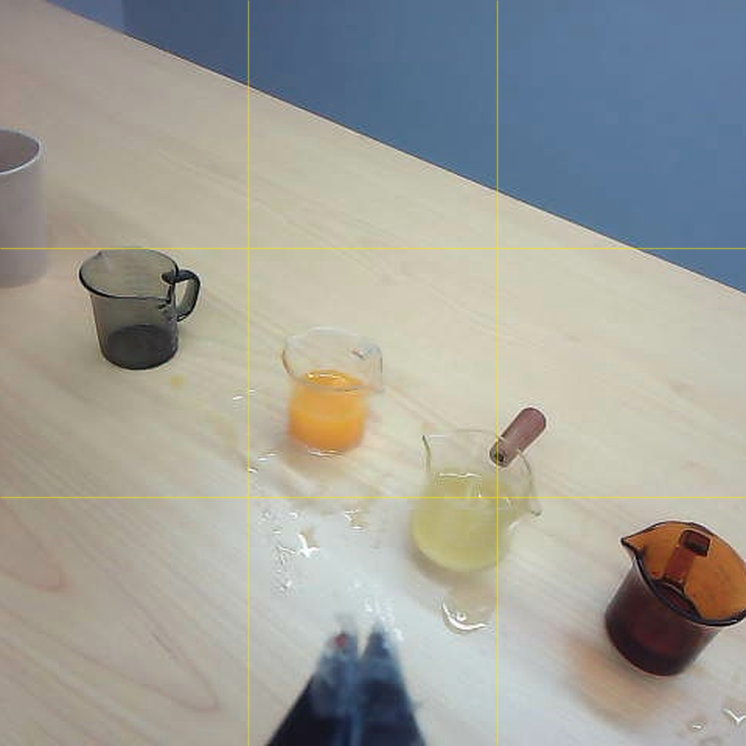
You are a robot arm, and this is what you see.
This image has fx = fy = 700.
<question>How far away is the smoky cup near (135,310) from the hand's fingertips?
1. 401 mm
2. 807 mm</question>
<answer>1. 401 mm</answer>
